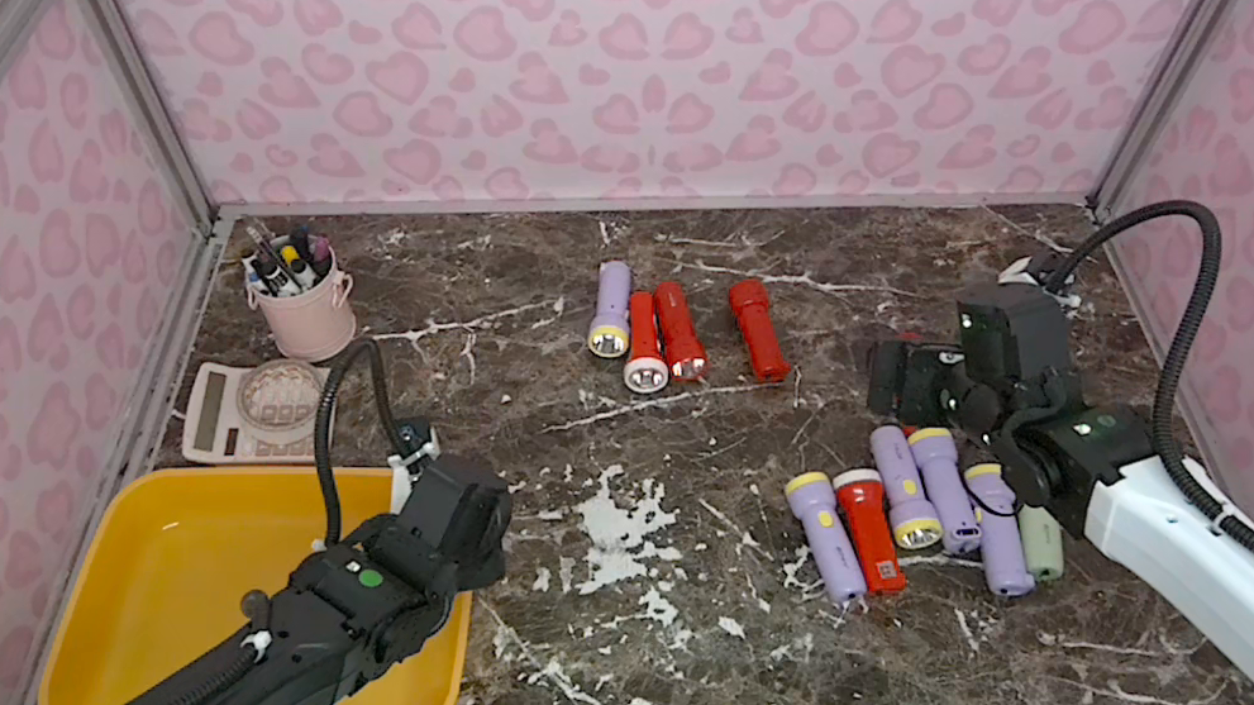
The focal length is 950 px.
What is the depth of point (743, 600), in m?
0.902
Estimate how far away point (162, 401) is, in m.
1.073
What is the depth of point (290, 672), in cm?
53.6
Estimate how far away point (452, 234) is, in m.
1.208
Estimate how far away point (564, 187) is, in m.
1.249
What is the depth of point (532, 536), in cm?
94.5
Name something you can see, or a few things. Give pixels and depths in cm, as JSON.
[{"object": "red flashlight", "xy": [748, 298], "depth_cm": 109.9}, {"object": "purple flashlight", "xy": [811, 496], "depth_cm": 93.2}, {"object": "pink pen cup", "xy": [313, 324], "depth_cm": 105.6}, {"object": "red flashlight front", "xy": [867, 514], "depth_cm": 92.9}]
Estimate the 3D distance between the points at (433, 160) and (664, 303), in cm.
36.3
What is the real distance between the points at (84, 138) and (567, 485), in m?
0.642
